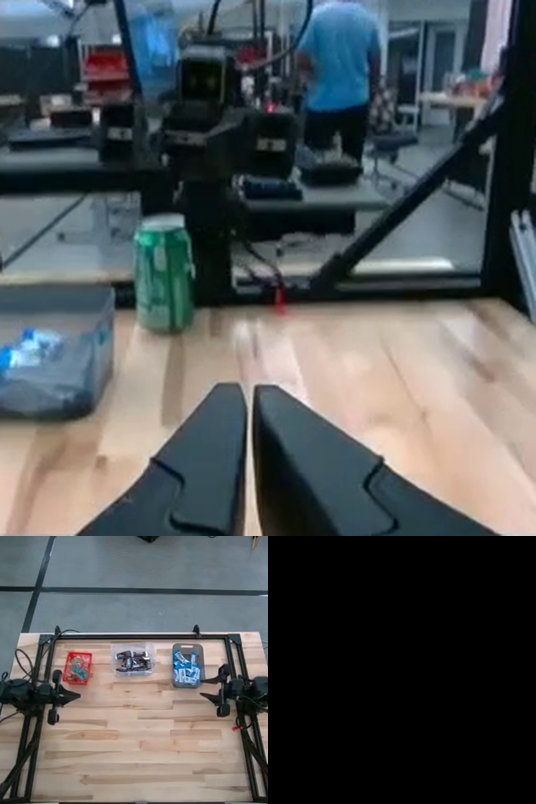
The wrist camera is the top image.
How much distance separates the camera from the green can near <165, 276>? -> 66.7 cm
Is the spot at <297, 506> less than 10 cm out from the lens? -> yes
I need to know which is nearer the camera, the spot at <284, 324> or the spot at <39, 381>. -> the spot at <39, 381>
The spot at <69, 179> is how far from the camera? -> 106.9 cm
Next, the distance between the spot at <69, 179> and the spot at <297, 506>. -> 107.1 cm
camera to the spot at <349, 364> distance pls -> 62.1 cm
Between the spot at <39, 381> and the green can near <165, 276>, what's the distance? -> 19.8 cm
